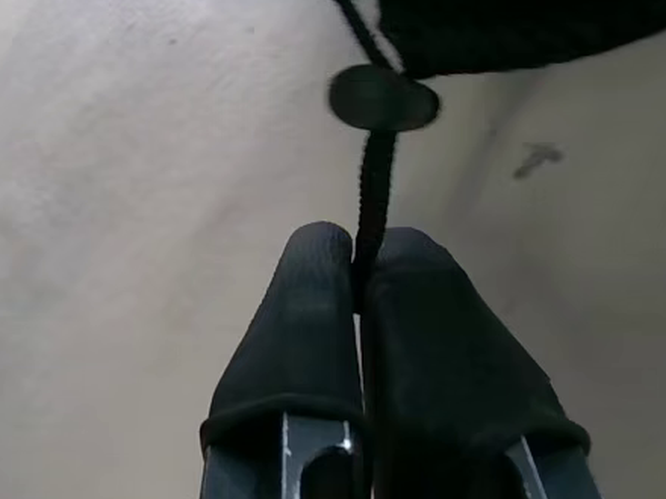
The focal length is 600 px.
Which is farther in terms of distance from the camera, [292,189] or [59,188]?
[59,188]

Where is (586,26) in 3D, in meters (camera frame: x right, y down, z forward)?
(0.041, -0.036, 0.098)

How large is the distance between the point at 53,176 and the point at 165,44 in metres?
0.062

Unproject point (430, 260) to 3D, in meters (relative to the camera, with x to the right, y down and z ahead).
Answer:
(0.014, 0.002, 0.086)

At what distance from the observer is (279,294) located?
0.246 feet

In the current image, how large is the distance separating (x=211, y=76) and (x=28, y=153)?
0.099 m

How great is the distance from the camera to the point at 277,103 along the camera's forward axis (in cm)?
14.5

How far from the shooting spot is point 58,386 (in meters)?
0.165

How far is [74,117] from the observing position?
0.682 feet

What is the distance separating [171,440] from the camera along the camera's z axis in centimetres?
13.2

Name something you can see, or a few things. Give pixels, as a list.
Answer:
- cord (374, 176)

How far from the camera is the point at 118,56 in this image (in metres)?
0.201

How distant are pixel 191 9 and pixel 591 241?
0.469 ft

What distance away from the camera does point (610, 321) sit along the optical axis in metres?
0.088

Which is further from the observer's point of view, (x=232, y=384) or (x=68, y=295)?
(x=68, y=295)

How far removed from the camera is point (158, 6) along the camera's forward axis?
0.195 meters

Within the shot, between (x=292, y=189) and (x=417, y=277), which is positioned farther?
(x=292, y=189)
